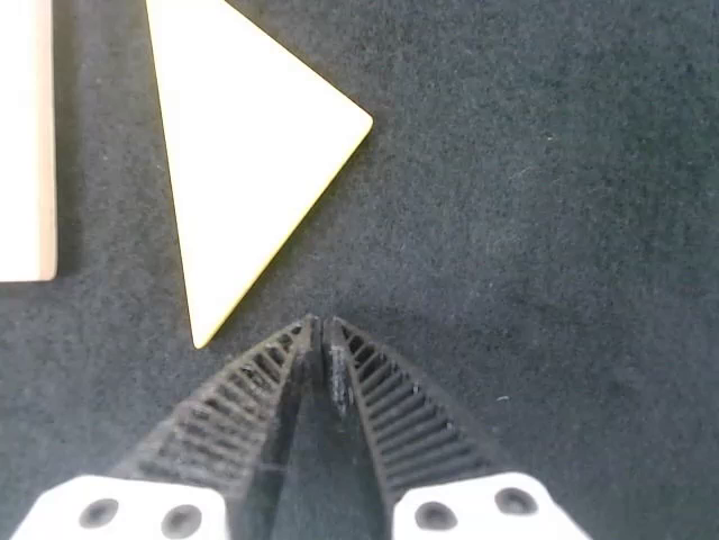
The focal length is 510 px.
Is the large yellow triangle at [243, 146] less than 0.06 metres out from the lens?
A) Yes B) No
B
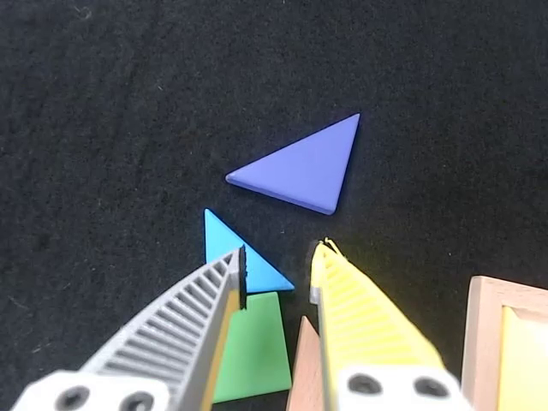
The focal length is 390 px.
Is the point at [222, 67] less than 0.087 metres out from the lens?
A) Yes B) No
B
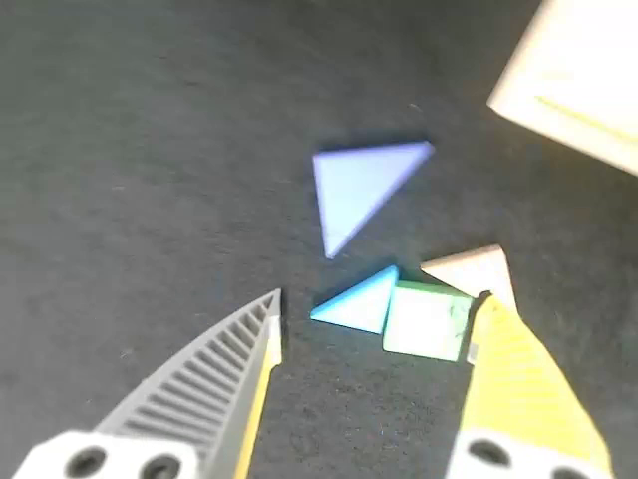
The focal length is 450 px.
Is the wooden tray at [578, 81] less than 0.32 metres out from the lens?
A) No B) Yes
B
